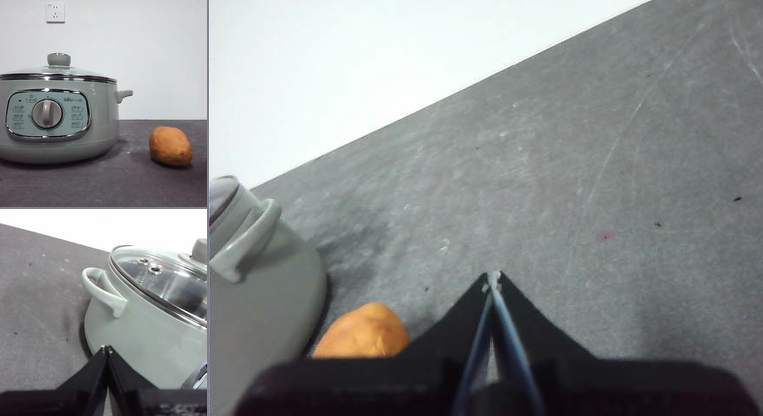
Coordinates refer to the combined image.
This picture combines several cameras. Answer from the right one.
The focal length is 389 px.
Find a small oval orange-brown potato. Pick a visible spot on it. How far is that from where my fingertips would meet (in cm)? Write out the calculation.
Where the fingertips would meet: at (492, 282), depth ≈ 13.4 cm
Small oval orange-brown potato: at (363, 334), depth ≈ 22.6 cm
Forward = object depth - fingertip depth = 22.6 - 13.4 = 9.2 cm
Right of the fingertips ≈ -7.4 cm
Down from the fingertips ≈ 4.7 cm
Straight-line distance = √(forward² + right² + down²) = √(9.2² + (-7.4)² + 4.7²) = 12.7 cm
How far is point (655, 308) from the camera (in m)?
0.23
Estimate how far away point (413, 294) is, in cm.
34.4
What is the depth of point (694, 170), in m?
0.30
